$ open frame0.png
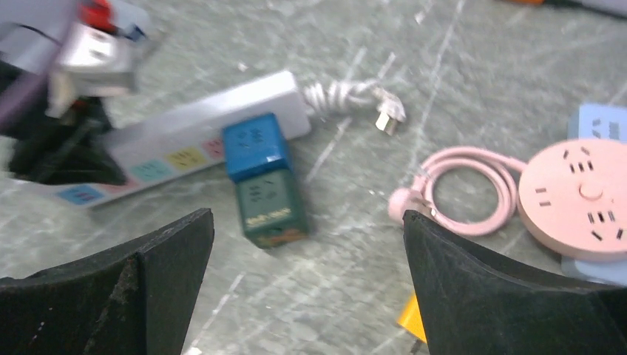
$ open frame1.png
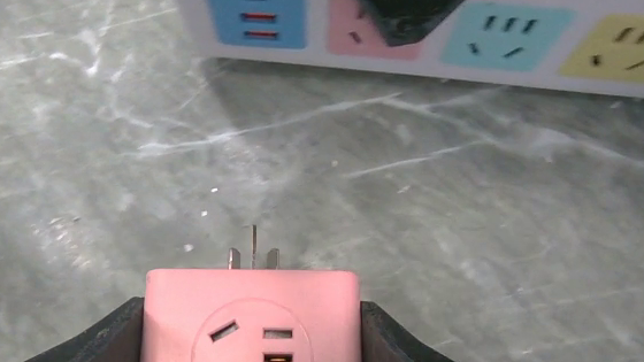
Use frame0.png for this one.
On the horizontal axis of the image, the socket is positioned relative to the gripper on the left.
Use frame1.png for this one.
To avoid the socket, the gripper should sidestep left.
